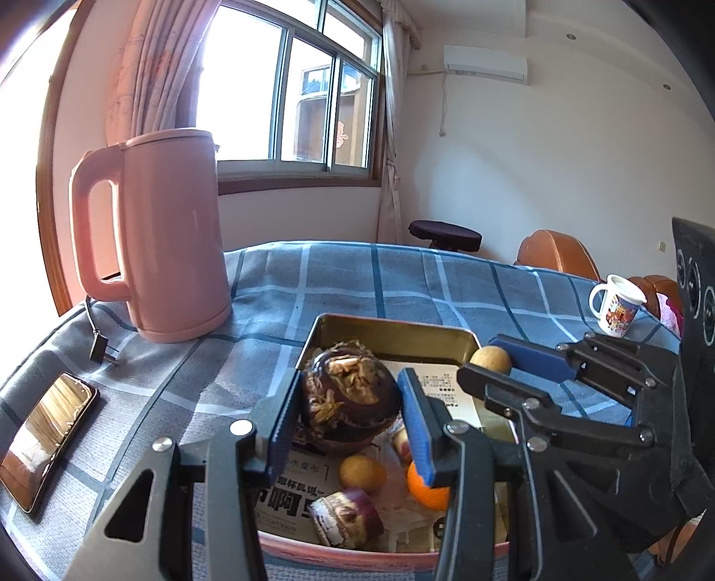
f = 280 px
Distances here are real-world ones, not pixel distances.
what is distance between the spot at <341, 364> and the spot at <447, 345>
Roughly is fine. Write numbers in words. -> Seven inches
Which is the far one, the spot at <332, 242> or the spot at <328, 382>? -> The spot at <332, 242>
How far does the spot at <383, 472> lie from the point of view of this shot? Roughly is fine. Write numbers in words. -> Six inches
Is the spot at <262, 110> further back in the scene than the spot at <447, 345>? (yes/no) -> Yes
What's the range from the camera to the spot at <526, 191>? Roughly is fine. Write numbers in words. -> Seventy-four inches
Camera-to-spot at <341, 364> range? Roughly is fine. Write numbers in words. -> Four inches
